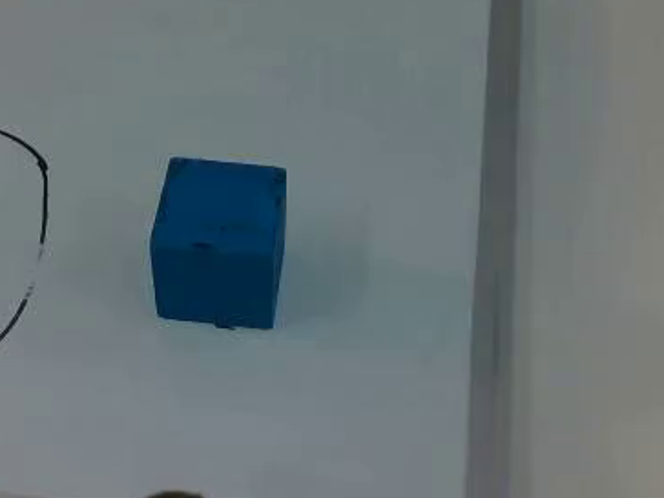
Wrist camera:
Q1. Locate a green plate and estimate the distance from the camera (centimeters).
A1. I don't see any green plate in this image.

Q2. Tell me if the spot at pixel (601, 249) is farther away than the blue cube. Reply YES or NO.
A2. YES

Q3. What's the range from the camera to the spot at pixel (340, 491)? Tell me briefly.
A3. The camera is separated from the spot at pixel (340, 491) by 41.7cm.

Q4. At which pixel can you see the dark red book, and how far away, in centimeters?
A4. I don't see any dark red book in this image.

